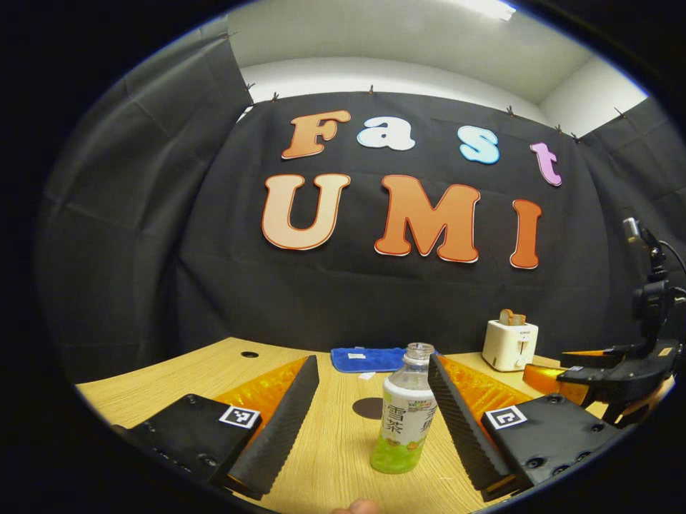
The camera is separated from the point at (361, 361) by 57.0 centimetres.
From where the picture was taken, the point at (521, 320) is about 46.0 centimetres away.
From the lens, the point at (478, 354) is about 56.1 centimetres away.
The distance between the lens and the point at (434, 384) is 10.7 centimetres.
Seen from the camera, the point at (197, 215) lies at a depth of 74.2 centimetres.
The z-distance from the camera to the point at (555, 267) is 56.7 centimetres.
